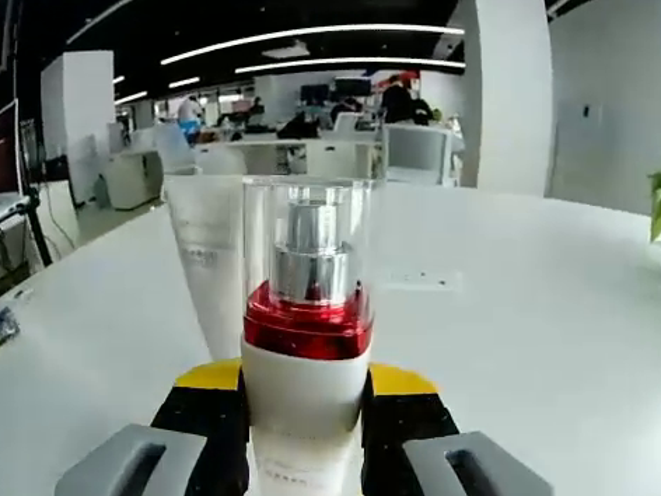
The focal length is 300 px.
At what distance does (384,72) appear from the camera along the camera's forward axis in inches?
183.19

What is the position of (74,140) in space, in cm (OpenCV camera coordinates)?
(-351.7, -143.6, 275.4)

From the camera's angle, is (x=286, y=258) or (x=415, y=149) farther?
(x=415, y=149)

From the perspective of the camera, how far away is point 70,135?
8.766ft

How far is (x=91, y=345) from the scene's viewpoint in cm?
24.6

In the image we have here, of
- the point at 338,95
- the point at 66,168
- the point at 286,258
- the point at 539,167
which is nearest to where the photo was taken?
the point at 286,258

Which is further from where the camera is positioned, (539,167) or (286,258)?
(539,167)

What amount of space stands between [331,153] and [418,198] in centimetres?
151.7

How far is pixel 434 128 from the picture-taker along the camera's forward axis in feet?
5.224

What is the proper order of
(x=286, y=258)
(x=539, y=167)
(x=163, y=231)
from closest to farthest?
(x=286, y=258) < (x=163, y=231) < (x=539, y=167)

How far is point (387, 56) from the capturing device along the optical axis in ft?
14.843

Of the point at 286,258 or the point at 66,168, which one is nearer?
the point at 286,258

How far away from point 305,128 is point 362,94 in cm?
258.1

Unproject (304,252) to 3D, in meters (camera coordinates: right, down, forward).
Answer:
(-0.007, 0.001, 0.077)

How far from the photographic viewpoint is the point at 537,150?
203.9 cm

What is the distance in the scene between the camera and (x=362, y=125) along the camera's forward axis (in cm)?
369.6

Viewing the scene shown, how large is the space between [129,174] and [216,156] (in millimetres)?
1492

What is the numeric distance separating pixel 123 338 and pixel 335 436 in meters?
0.299

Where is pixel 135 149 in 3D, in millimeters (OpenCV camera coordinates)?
(-2187, -1091, 2671)

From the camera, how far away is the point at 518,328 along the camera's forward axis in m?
0.290

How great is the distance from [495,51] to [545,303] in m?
2.509

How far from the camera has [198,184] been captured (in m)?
0.141

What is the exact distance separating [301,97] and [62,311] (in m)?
5.256
